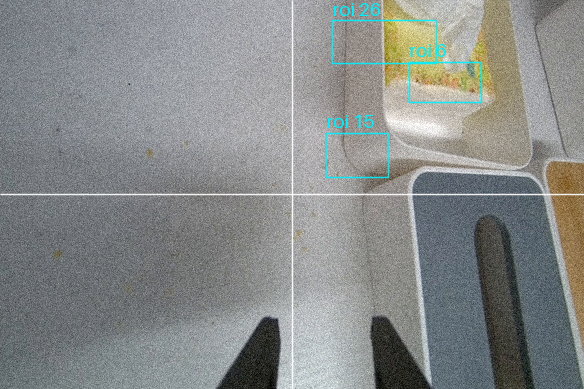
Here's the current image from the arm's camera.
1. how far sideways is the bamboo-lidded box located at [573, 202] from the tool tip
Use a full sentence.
Centering the tool tip on the bamboo-lidded box located at [573, 202] calls for a sideways translation of 18.6 cm right.
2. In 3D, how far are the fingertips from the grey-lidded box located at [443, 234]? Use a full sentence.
The grey-lidded box located at [443, 234] lies roughly 8.7 cm from the fingertips.
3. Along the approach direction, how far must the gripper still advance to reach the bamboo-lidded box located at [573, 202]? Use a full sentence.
The along-axis distance from the fingertips to the bamboo-lidded box located at [573, 202] works out to 10.7 cm.
